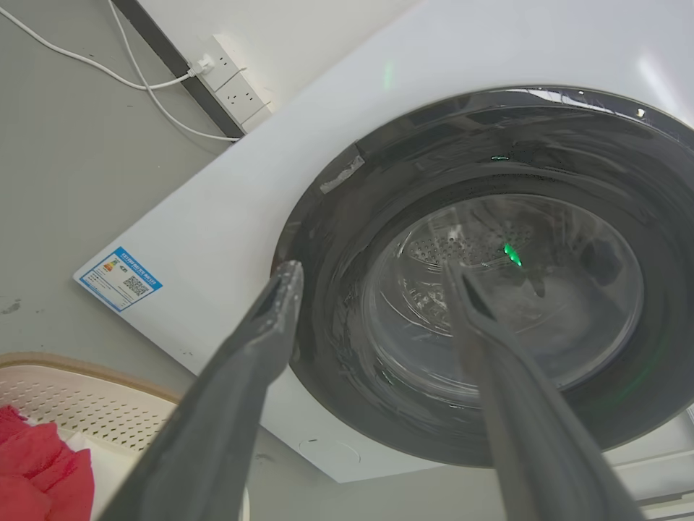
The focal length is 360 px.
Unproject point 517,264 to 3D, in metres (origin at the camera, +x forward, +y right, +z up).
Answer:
(0.397, 0.199, -0.005)

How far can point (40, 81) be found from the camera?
63.1 centimetres

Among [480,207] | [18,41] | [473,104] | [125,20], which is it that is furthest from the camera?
[125,20]

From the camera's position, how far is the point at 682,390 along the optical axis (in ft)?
1.154

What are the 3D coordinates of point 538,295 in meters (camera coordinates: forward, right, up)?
(0.417, 0.235, -0.043)

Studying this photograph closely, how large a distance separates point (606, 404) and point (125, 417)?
0.577 metres

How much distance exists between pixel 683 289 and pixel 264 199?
1.375 ft

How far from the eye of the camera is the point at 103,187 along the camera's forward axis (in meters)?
0.638

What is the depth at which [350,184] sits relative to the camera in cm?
30.2

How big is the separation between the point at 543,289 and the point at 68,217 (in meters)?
0.691

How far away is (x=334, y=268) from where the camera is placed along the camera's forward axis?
365 mm

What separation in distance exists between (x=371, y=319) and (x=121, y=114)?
68.8cm

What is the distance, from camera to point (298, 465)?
27.19 inches

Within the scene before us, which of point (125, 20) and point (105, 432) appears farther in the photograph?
point (125, 20)

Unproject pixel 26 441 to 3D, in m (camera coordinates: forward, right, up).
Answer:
(0.363, -0.315, -0.178)

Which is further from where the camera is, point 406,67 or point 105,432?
point 105,432

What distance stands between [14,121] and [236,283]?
0.476 m

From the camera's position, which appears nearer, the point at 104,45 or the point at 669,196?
the point at 669,196

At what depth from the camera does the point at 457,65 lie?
25.5 centimetres

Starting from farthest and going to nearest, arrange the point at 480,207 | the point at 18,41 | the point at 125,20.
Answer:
the point at 125,20
the point at 18,41
the point at 480,207

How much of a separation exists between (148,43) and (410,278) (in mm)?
941

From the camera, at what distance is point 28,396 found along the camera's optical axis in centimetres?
38.0

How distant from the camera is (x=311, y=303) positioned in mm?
387
